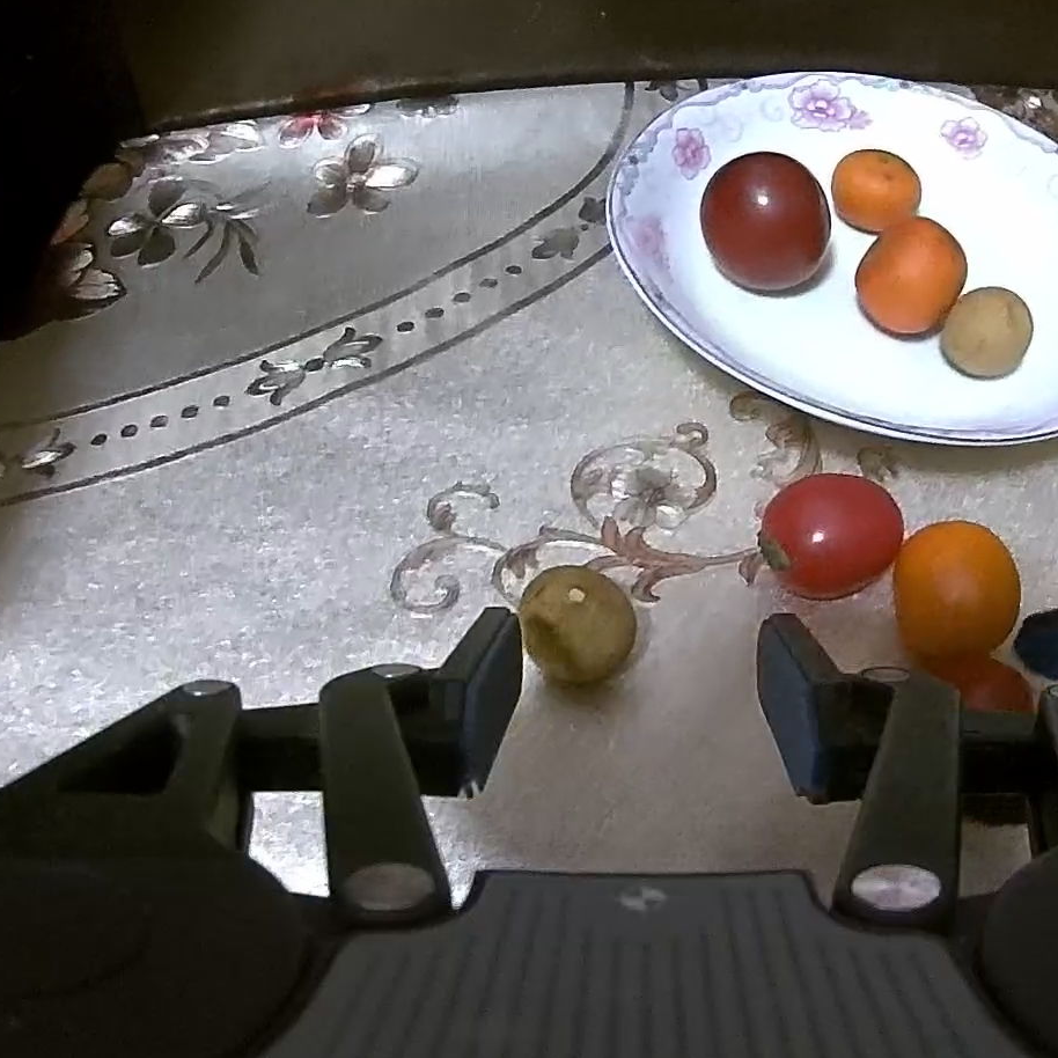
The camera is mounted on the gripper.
> Quick check: width of the dark red round fruit located at x=764, y=220? Tell me briefly.
Looks like 39 millimetres.
> In this picture, how far from the camera is the dark red round fruit located at x=764, y=220? Tell me briefly.
247 millimetres, roughly.
> If you measured straight from the dark red round fruit located at x=764, y=220 to the small tan fruit located at x=578, y=622 with a ruler, what would you get? Tell me briefly.
Estimated: 132 millimetres.
